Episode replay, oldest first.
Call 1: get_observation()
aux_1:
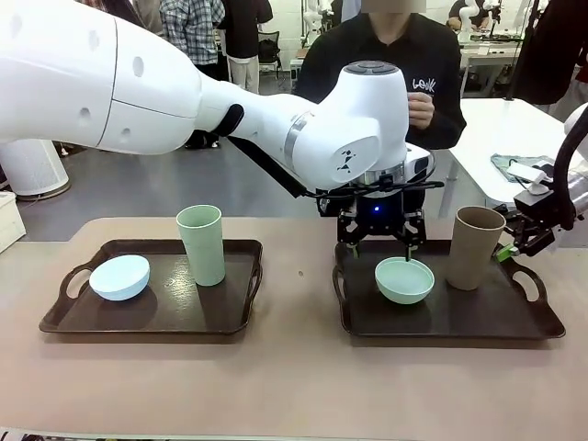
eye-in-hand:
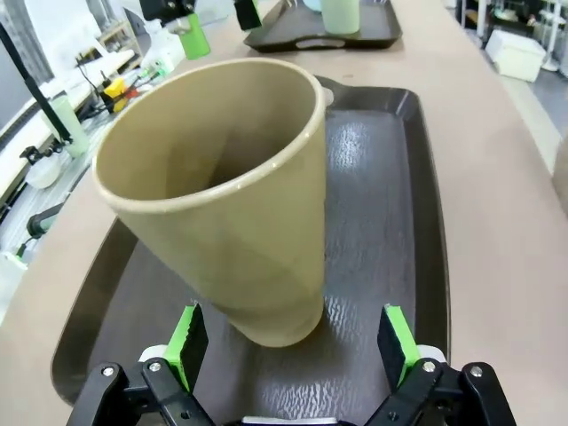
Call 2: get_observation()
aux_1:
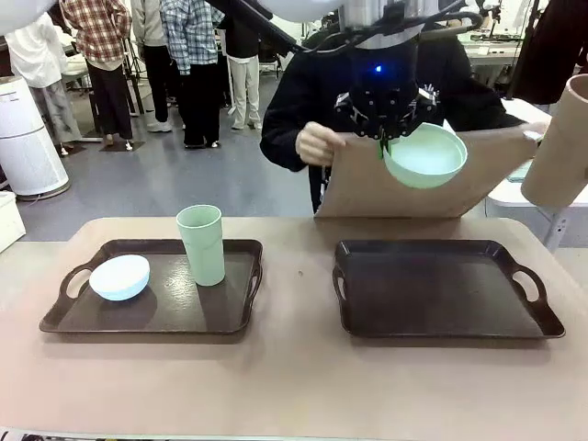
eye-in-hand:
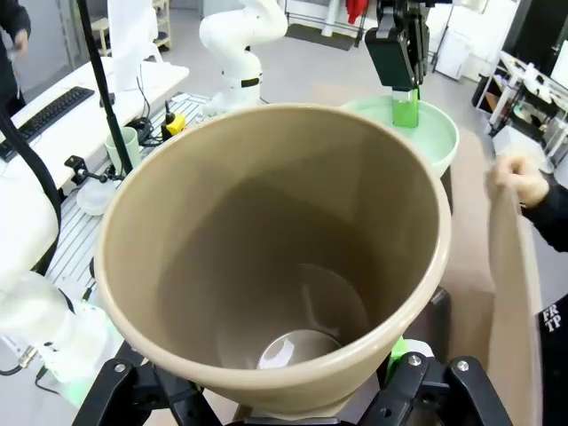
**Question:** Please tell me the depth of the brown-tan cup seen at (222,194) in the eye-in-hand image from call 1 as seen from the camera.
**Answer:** approximately 3.1 in

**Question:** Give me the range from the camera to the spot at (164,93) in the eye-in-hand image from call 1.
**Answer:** approximately 5.1 in

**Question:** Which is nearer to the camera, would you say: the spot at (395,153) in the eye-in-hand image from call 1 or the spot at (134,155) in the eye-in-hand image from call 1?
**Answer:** the spot at (134,155) in the eye-in-hand image from call 1

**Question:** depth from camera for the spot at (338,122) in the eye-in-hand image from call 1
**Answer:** approximately 13.9 in

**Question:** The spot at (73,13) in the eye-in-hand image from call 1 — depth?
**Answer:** approximately 32.7 in

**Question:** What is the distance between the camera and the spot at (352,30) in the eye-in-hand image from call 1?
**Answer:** approximately 20.7 in

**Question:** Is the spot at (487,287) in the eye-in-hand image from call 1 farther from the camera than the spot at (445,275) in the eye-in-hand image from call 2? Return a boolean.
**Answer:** false

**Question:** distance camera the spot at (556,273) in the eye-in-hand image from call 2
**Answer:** approximately 66.4 in

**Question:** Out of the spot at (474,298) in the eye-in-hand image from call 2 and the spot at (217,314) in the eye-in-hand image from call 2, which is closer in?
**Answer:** the spot at (217,314) in the eye-in-hand image from call 2

